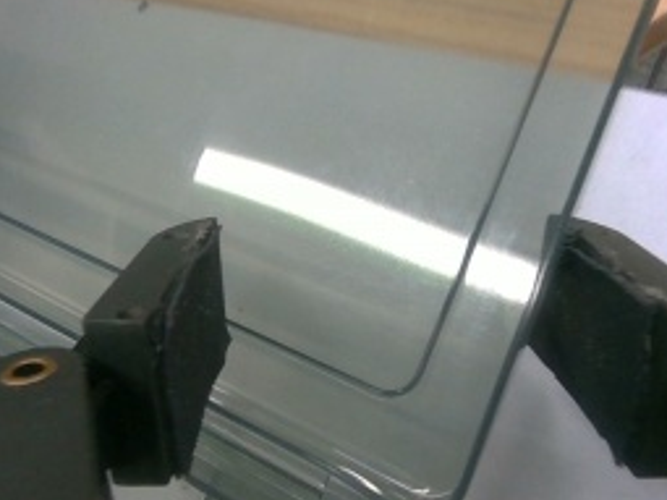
depth of the lid located at column 179, row 103
Measure in meters.
0.156 m.

At what distance from the camera does pixel column 181, row 158 appear, in meters?
0.151 m.

If you measured straight from the lid located at column 179, row 103 to pixel column 215, row 30 with a ruler, what would you get, in meters?
0.023 m.

Pixel column 129, row 218 closer than 0.07 m to the lens?
Nope.

Has pixel column 129, row 430 got more than 0.03 m of space between it and the camera?
Yep.

